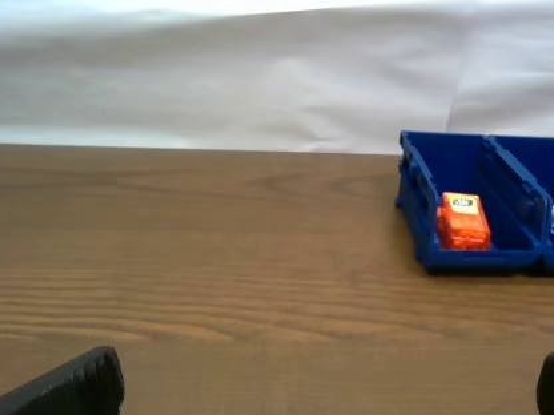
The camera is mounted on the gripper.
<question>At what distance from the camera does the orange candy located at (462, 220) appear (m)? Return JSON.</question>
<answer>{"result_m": 0.379}</answer>
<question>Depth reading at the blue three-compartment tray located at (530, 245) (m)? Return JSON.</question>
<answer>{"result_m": 0.352}</answer>
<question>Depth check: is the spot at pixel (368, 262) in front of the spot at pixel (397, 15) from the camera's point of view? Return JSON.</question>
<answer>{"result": true}</answer>
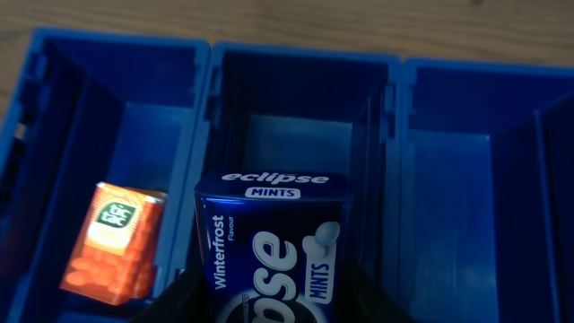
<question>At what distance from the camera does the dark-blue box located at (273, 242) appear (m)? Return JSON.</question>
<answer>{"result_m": 0.070}</answer>
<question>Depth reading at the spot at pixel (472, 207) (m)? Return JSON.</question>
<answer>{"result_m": 0.209}</answer>
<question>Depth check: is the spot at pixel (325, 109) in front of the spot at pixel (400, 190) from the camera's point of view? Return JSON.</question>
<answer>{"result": false}</answer>
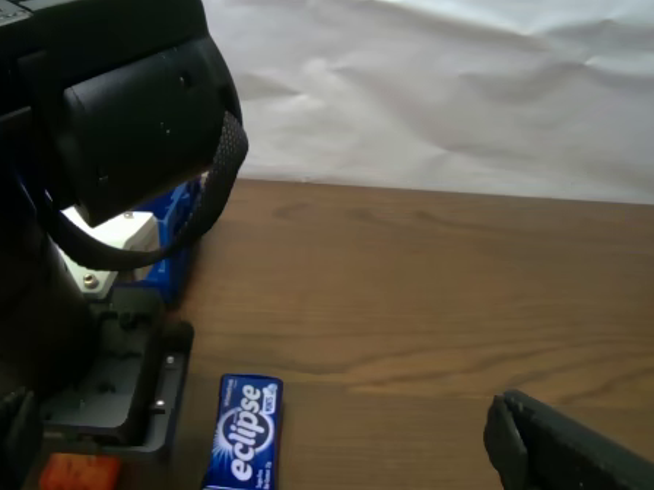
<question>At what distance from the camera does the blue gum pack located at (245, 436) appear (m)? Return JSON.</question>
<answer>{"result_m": 0.257}</answer>
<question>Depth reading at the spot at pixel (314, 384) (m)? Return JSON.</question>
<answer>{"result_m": 0.329}</answer>
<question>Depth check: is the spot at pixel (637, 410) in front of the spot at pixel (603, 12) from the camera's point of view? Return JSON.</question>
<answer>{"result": true}</answer>
